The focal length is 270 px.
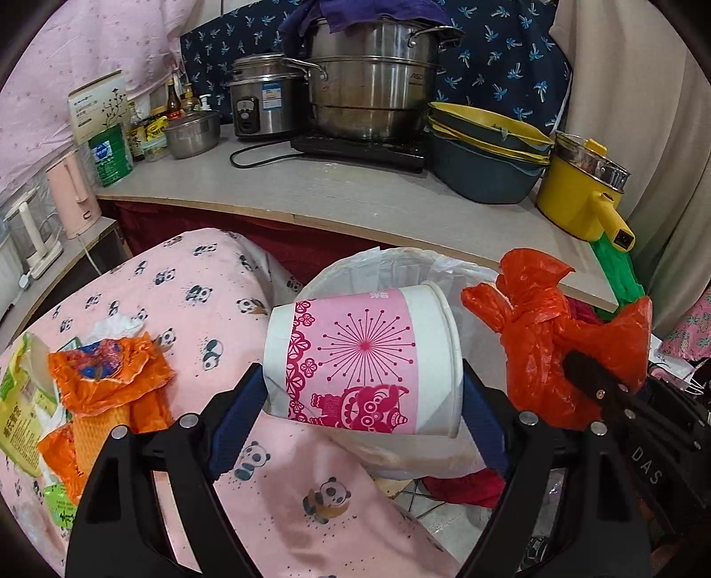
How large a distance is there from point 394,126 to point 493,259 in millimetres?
342

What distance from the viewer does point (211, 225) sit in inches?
17.91

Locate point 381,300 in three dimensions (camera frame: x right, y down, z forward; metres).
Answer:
(0.011, 0.006, 0.126)

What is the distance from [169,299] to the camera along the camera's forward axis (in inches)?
11.09

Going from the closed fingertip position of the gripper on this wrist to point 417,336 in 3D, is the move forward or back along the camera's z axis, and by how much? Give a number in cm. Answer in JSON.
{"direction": "back", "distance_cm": 2.1}

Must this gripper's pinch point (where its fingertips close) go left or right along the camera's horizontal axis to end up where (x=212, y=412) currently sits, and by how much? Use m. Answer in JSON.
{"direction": "left", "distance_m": 0.046}

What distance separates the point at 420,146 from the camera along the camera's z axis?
0.47 meters

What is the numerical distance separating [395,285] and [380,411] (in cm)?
26.5

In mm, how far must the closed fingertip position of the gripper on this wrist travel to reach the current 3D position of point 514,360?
100

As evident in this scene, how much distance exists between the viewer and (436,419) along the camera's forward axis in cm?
9.6

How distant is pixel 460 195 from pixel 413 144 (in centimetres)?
15.0

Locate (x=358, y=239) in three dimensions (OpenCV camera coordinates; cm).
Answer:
(0.3, -6.7, 36.8)

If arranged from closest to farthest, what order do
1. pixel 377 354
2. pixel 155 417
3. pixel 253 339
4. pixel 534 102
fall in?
pixel 377 354, pixel 155 417, pixel 253 339, pixel 534 102

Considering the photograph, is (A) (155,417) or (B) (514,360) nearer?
(B) (514,360)

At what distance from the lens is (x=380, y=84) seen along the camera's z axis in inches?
15.46

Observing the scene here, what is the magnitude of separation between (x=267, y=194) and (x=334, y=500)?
0.41 meters

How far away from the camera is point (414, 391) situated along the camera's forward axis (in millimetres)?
99

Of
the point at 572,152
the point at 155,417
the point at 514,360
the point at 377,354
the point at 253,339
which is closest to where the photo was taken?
the point at 377,354

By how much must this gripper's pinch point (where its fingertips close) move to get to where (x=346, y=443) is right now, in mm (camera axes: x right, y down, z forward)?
(-7, 77, 45)

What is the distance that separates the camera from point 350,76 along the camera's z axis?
38.6 centimetres

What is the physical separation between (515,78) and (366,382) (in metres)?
0.79

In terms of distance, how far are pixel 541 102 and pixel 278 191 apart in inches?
26.30

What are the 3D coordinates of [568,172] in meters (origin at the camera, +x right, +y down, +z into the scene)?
(0.360, -0.197, 0.330)

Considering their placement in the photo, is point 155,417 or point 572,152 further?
point 572,152

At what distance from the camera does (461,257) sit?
0.32 meters

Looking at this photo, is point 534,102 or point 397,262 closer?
point 397,262

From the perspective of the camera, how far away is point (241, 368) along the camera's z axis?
0.741ft
